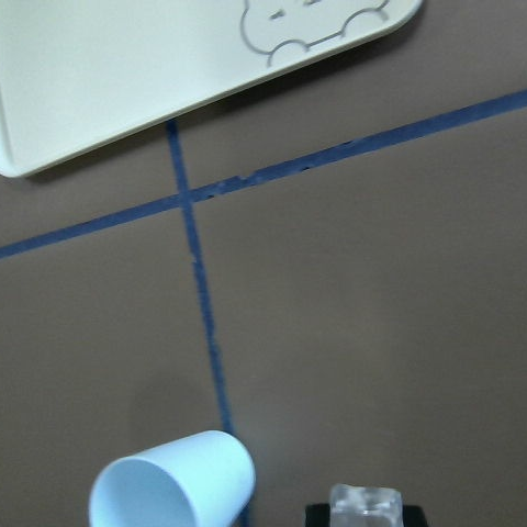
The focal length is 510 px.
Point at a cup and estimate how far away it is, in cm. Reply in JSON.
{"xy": [191, 482], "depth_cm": 28.6}
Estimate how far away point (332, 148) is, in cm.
33.6
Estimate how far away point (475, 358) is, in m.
0.305
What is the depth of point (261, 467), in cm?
35.4
